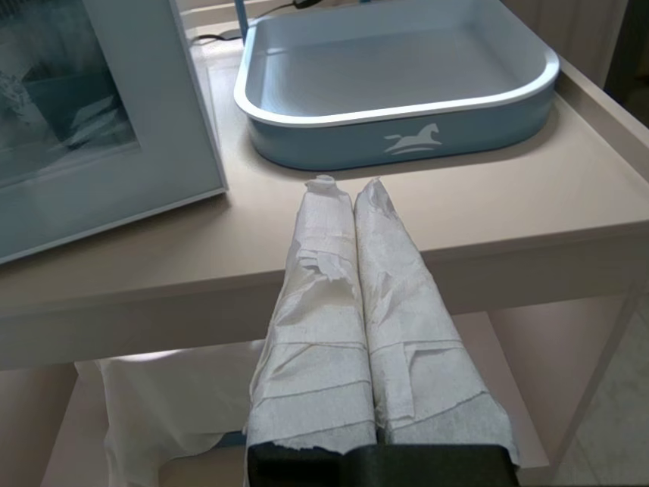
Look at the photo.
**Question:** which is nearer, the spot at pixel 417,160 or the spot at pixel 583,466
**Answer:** The spot at pixel 417,160.

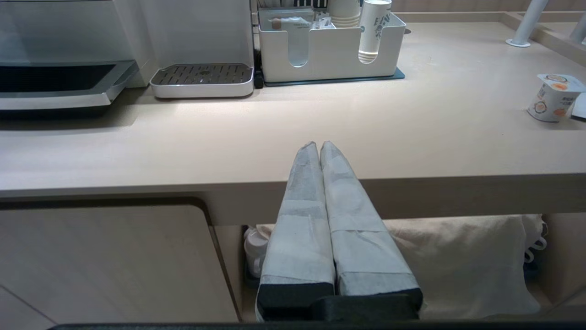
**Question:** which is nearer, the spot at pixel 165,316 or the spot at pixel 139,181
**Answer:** The spot at pixel 139,181.

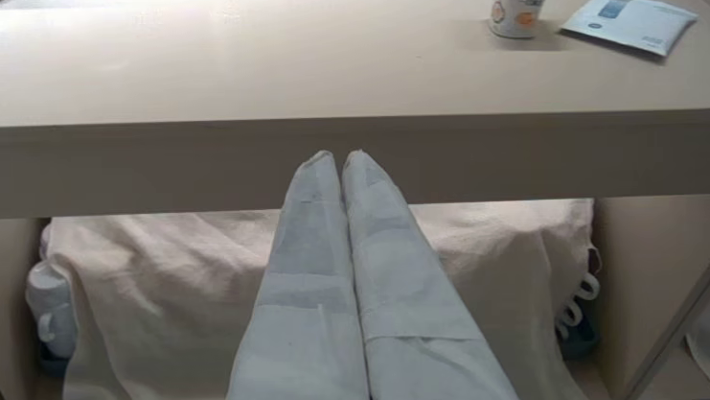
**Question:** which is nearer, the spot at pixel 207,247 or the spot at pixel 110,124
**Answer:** The spot at pixel 110,124.

